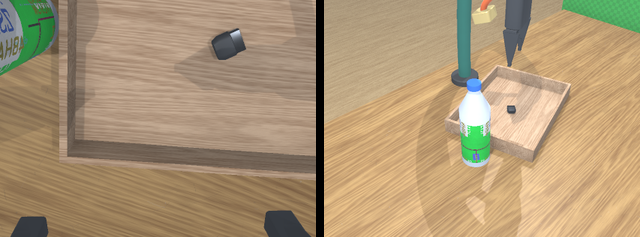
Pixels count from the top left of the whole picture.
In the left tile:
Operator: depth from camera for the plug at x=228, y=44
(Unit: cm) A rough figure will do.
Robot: Roughly 29 cm
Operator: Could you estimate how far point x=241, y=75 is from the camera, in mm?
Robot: Roughly 312 mm
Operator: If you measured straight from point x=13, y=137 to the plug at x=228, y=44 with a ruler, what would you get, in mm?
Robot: Roughly 253 mm
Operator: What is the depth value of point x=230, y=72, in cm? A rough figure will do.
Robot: Roughly 31 cm
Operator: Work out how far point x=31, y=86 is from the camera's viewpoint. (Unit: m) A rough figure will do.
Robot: Roughly 0.31 m
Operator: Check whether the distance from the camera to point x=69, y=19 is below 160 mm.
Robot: No
